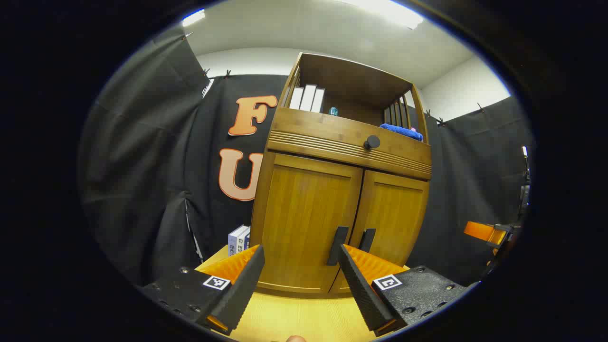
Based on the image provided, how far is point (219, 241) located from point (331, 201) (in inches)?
35.78

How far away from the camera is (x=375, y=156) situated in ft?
1.32

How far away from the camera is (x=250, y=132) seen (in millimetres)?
798

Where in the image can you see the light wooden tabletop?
(304, 318)

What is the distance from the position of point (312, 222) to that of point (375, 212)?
0.19 meters

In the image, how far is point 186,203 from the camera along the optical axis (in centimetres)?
72.8

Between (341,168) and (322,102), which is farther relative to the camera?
(322,102)

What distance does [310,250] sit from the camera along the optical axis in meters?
0.38

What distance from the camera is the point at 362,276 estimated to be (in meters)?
0.08

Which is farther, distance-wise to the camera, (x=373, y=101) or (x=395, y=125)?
(x=373, y=101)

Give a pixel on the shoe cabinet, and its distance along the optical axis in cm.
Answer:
(342,142), 40.3 cm

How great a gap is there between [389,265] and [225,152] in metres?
0.91

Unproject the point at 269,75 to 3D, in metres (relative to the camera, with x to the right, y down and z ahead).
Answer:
(-0.238, -0.795, 0.846)

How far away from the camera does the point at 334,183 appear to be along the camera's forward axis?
0.39m

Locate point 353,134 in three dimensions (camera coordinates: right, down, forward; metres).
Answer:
(0.145, -0.131, 0.409)

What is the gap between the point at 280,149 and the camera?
0.39 metres

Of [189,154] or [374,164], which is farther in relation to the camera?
[189,154]

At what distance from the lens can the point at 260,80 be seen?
838mm

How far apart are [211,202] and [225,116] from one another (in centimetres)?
62.6
